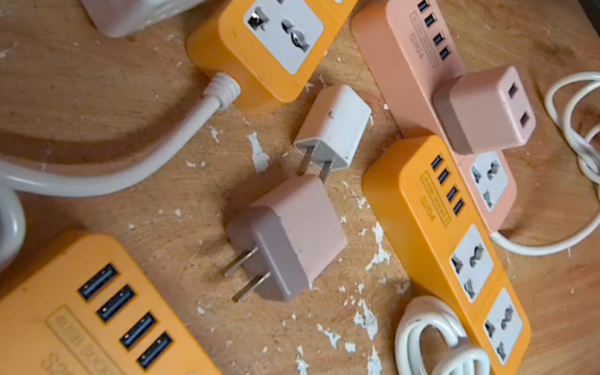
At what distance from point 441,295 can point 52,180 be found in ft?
0.722

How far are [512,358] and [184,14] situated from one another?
27.9 cm

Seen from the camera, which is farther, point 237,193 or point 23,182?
point 237,193

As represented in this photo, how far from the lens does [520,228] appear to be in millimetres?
395

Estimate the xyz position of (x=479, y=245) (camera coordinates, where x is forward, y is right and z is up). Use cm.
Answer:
(31.2, 11.5, -3.4)

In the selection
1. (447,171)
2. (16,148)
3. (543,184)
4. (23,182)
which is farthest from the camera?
(543,184)

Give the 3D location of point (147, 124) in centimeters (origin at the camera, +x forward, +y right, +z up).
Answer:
(22.5, -6.4, 2.7)

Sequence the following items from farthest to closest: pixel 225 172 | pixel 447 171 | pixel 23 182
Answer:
1. pixel 447 171
2. pixel 225 172
3. pixel 23 182

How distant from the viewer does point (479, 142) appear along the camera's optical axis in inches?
11.16

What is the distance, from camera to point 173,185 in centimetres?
23.0

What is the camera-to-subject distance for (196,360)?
200 mm

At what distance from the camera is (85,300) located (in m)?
0.180

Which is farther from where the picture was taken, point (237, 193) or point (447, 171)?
point (447, 171)

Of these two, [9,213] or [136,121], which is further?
[136,121]

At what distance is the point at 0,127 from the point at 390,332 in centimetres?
22.2

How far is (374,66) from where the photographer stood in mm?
301

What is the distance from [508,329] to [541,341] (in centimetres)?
10.5

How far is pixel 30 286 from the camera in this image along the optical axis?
171 mm

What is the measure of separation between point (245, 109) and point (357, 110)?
0.196ft

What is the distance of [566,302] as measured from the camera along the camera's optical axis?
42.8 centimetres

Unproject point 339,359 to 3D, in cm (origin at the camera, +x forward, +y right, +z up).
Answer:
(28.0, 2.3, -8.6)

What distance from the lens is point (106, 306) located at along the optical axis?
0.183 m

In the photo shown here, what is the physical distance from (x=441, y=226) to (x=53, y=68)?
0.209m
